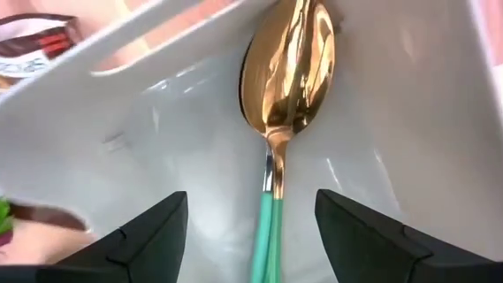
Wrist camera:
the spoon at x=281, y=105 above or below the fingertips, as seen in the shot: above
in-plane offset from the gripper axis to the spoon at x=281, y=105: 1.1 cm right; 3.3 cm up
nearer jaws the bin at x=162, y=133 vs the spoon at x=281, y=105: spoon
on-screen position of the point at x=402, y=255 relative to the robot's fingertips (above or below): below
